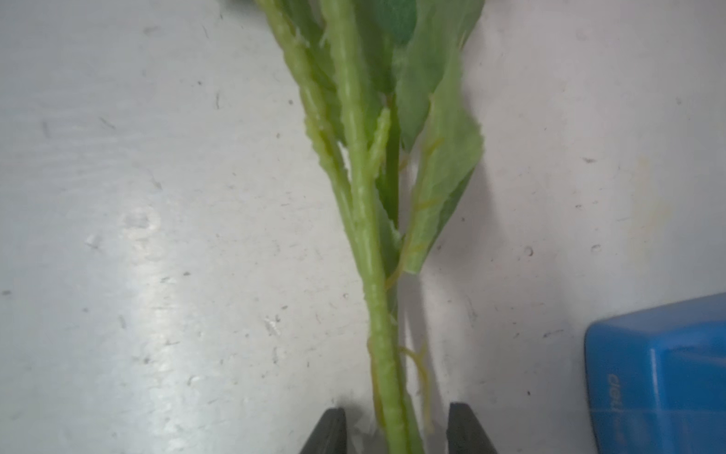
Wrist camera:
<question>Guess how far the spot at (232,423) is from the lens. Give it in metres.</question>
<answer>0.092 metres</answer>
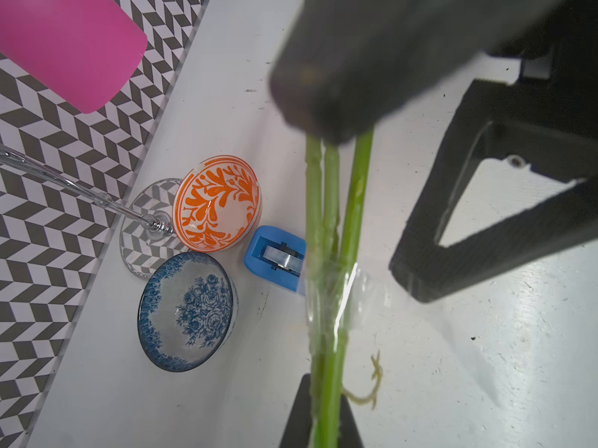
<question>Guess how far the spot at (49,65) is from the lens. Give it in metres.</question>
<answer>0.186 metres</answer>
